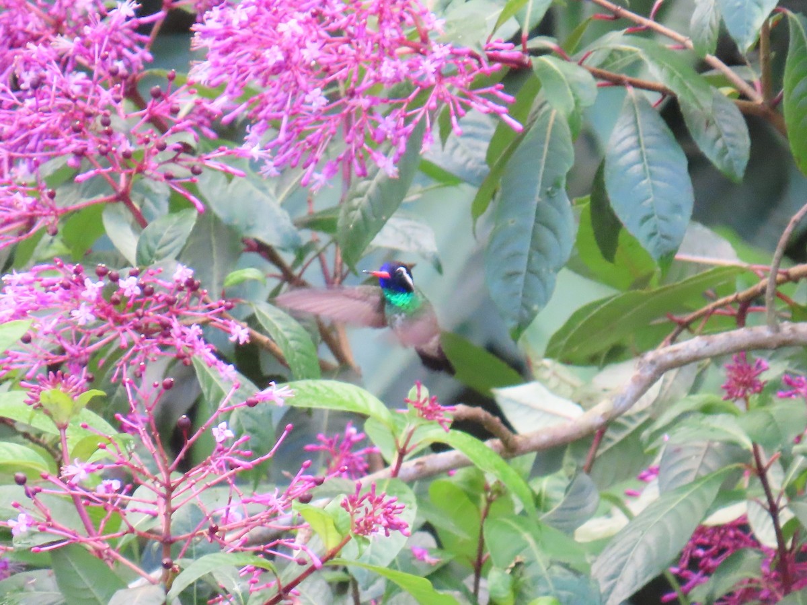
Q: The red flower stem at (775, 521): how wide in millimetres? Reply in plain English.
A: 3 millimeters
Q: Jaw opening for the pink flower cluster at (343, 452) in millimetres? Reply in plain English.
A: 34 millimeters wide.
Q: Estimate the camera's range to the green leaf at (532, 223). Report lengths in millimetres. Reply in plain English.
A: I'd say 657 millimeters.
Q: What's the actual width across the green leaf at (532, 223) in millimetres? Reply in plain English.
A: I'd estimate 39 millimeters.
Q: Give me a length estimate for the green leaf at (532, 223). Report lengths in millimetres. Reply in plain English.
A: It's 112 millimeters long.
Q: Estimate the true distance between the pink flower cluster at (343, 452) and the green leaf at (532, 223). Report lengths in millimetres. Reply in plain English.
A: Somewhere around 161 millimeters.
